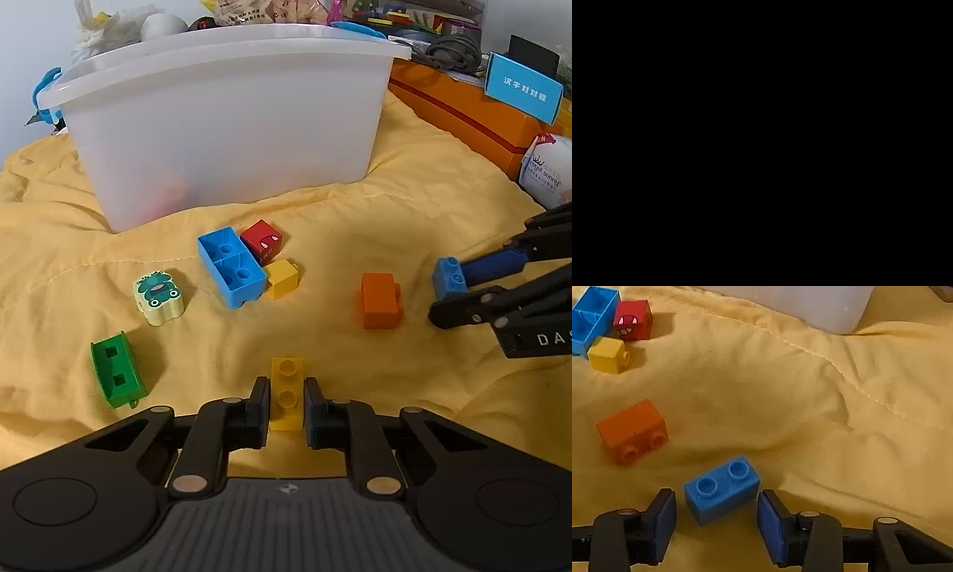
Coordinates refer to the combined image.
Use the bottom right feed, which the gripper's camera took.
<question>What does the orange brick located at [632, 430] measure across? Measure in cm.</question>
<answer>3.2</answer>
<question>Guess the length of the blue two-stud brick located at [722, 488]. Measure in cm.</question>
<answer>3.3</answer>
